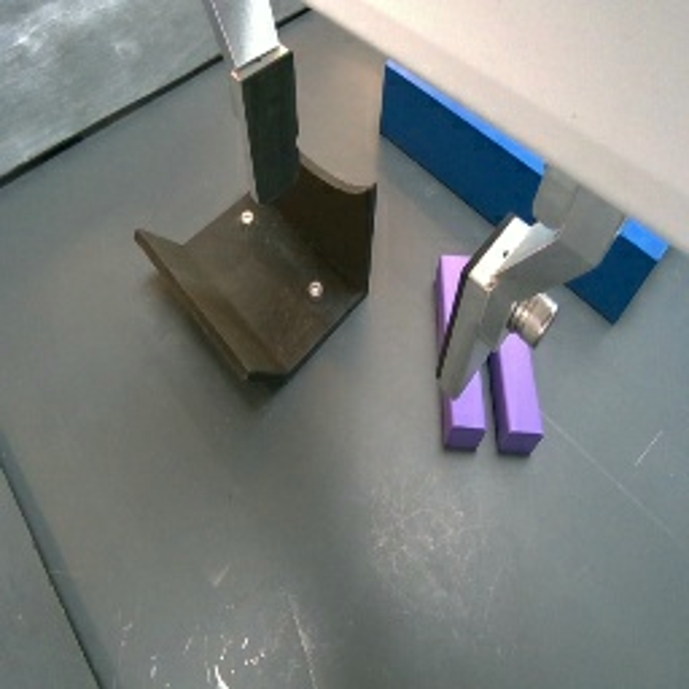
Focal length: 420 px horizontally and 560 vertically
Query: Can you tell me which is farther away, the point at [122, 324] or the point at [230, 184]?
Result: Farther: the point at [230, 184]
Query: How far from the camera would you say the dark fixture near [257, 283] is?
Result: Roughly 0.297 m from the viewpoint.
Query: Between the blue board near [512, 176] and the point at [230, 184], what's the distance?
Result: That's roughly 0.223 m.
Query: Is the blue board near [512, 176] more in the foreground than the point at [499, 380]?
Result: no
